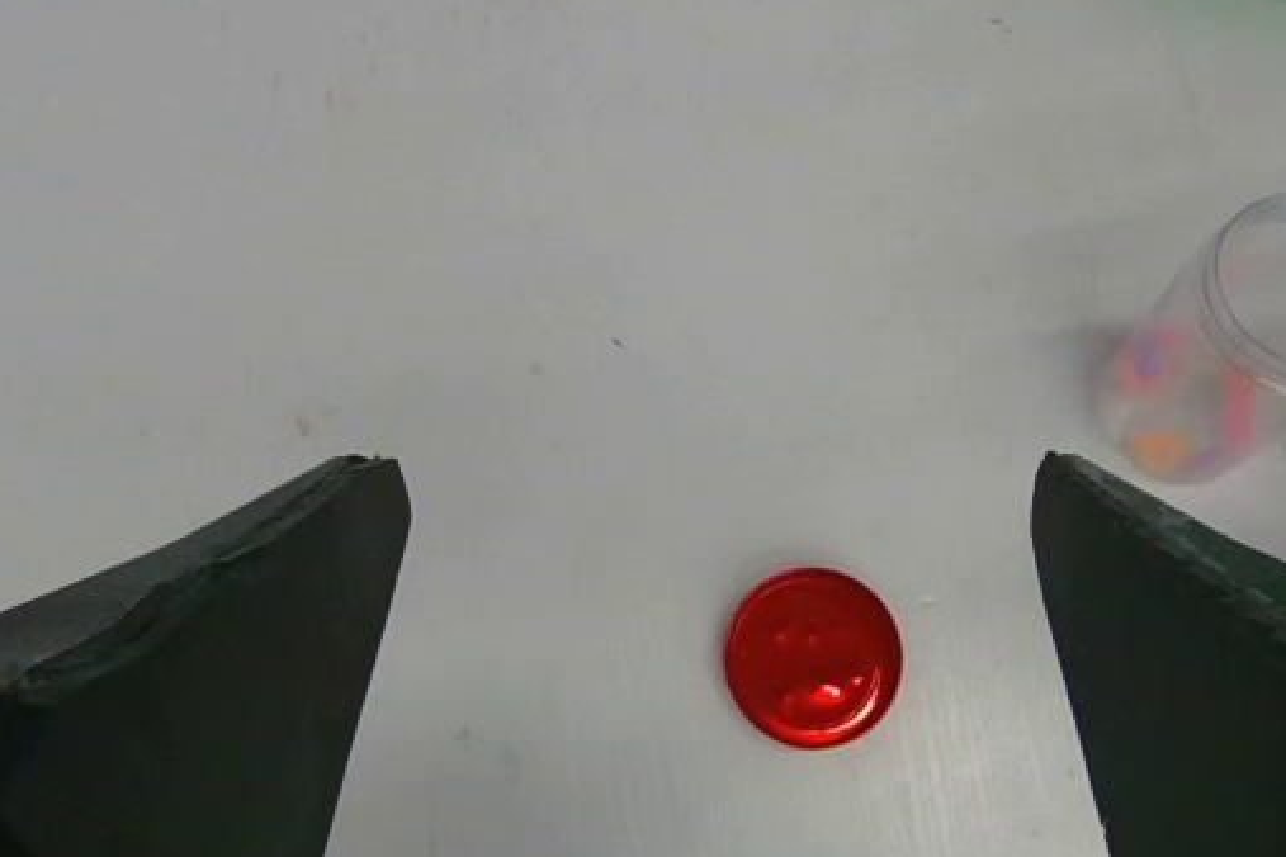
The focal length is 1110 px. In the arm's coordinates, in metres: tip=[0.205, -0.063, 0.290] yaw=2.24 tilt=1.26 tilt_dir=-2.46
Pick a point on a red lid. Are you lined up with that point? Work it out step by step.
Red lid: pixel (815, 640)
Going straight down, the gripper lands at: (742, 672)
Offset right in the image ≈ 0.026 m
Offset up in the image ≈ 0.011 m
Image right, in the arm's axes = (cos(yaw), sin(yaw)) = (cos(2.24), sin(2.24)) = (-0.620, 0.784)
Image up, in the arm's axes = (-sin(yaw), cos(yaw)) = (-0.784, -0.620)
Move = offset right * image right + offset up * image up = 0.026 * (-0.620, 0.784) + 0.011 * (-0.784, -0.620) = (-0.025, 0.014) m
Target = tip + move = (0.205, -0.063) + (-0.025, 0.014) = (0.180, -0.049) m
Length of the move = sqrt((-0.025)^2 + 0.014^2) = 0.029 m
Lined up (within 0.02 m)? 0.029 >= 0.02, so no
